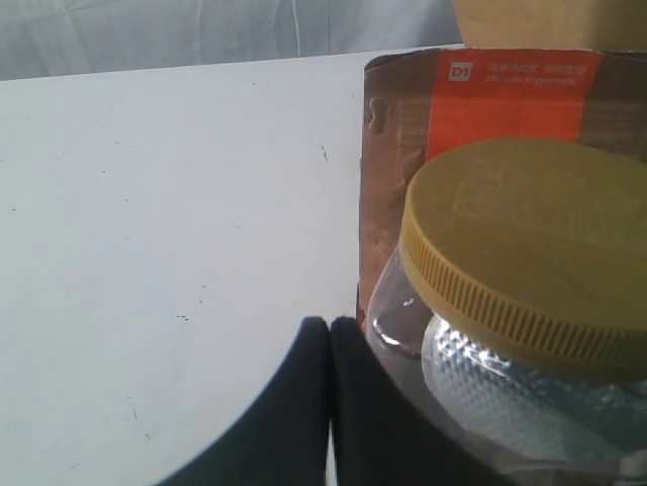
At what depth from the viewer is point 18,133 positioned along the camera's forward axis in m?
0.523

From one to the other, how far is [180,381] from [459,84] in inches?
8.13

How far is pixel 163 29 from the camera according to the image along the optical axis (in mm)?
698

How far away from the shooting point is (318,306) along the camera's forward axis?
1.031ft

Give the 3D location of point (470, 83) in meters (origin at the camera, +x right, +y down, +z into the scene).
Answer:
(0.059, -0.055, 0.199)

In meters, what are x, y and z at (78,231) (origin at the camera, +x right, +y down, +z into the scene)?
(-0.186, 0.008, 0.383)

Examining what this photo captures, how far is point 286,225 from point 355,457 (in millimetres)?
320

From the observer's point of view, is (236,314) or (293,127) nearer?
(236,314)

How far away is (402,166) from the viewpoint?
0.689 feet

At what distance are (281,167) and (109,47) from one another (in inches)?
16.23

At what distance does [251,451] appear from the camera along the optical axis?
6.6cm

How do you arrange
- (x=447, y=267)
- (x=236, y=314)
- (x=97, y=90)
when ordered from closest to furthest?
(x=447, y=267)
(x=236, y=314)
(x=97, y=90)

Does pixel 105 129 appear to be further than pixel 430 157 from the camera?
Yes

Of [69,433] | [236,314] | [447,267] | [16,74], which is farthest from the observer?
[16,74]

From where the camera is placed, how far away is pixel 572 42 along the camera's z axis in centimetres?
29.1

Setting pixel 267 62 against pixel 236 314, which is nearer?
pixel 236 314

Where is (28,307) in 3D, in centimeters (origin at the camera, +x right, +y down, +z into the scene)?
(-18.7, 5.5, 32.0)

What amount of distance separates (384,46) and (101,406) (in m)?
0.633

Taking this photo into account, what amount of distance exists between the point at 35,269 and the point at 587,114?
34.8 cm

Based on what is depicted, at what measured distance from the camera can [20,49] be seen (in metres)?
0.695

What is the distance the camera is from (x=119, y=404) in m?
0.262

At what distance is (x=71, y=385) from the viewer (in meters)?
0.272

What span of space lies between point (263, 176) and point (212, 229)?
81mm
